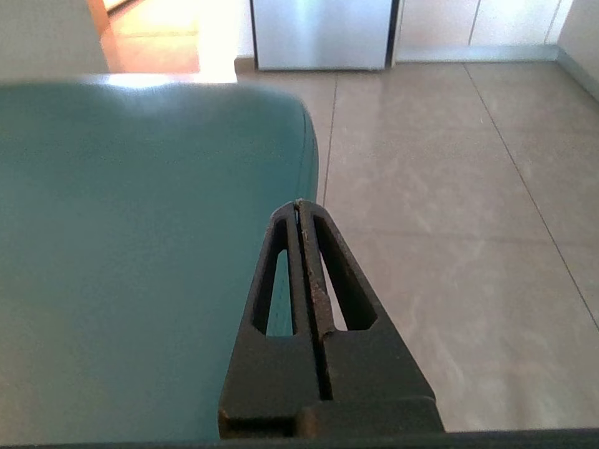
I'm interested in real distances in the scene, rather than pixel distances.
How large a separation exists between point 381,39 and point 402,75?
0.19m

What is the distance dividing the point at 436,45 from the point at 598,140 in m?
0.82

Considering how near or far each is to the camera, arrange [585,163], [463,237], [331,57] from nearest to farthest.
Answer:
1. [463,237]
2. [585,163]
3. [331,57]

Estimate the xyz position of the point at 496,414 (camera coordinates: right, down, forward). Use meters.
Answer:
(0.359, 0.348, 0.756)

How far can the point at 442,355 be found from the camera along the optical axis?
847 millimetres

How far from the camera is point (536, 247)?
3.514ft

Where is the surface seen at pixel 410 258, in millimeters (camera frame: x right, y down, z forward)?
(282, 87, 1053)

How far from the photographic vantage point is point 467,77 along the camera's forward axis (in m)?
1.84

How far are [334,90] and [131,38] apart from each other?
1.44 m

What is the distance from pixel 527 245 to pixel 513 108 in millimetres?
762

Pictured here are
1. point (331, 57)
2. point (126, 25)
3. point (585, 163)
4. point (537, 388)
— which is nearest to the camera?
point (537, 388)

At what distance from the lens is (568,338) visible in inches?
34.43

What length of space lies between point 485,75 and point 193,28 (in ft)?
5.59

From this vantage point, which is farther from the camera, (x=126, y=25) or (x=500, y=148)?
(x=126, y=25)

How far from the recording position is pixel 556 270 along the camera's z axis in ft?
3.33

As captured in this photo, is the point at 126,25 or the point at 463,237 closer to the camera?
the point at 463,237

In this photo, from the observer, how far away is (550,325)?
0.90m

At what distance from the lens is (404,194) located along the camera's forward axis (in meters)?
1.25

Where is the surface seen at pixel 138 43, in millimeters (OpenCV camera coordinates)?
(-972, -1090, 2322)

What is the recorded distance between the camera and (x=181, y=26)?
8.169 feet

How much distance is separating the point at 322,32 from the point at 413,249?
1218mm

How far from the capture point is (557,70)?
183.0 cm

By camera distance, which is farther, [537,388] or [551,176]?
[551,176]
